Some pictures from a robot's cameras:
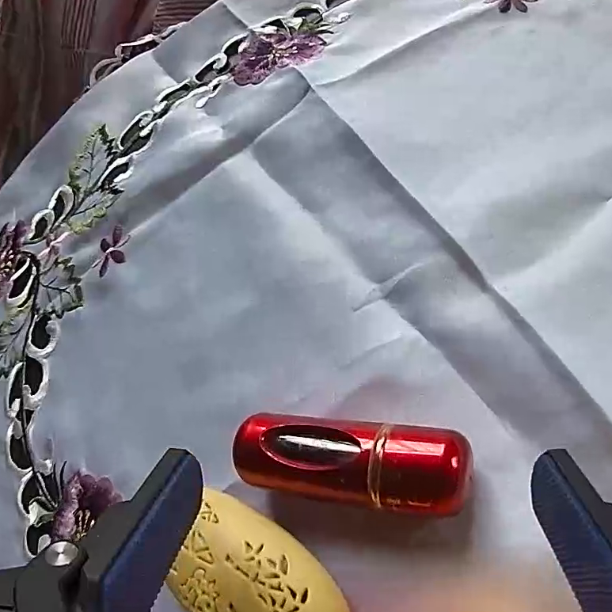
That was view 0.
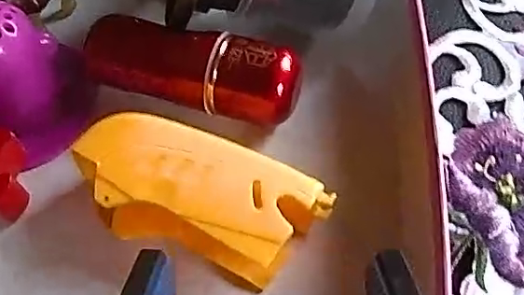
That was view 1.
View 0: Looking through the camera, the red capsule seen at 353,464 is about 13 cm away.
